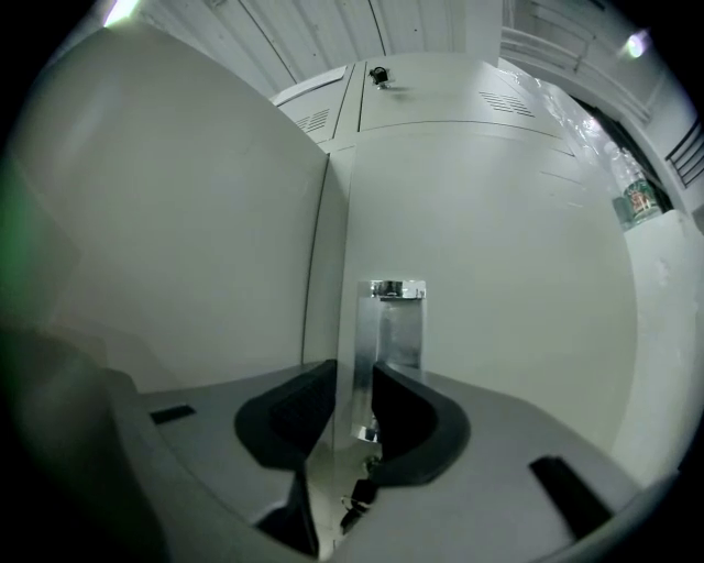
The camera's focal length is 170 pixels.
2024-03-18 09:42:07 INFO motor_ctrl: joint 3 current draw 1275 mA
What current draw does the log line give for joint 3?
1275 mA
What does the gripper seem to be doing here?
It seems to be reaching for the handle of a pale cabinet, perhaps to open it.
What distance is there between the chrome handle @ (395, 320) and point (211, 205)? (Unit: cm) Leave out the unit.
13.2
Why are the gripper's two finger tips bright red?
They aren't red; they're black.
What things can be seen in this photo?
Pale cabinet panels, a shiny metal handle, a small lock, vent slots, a bottle and a gripper with black fingers.
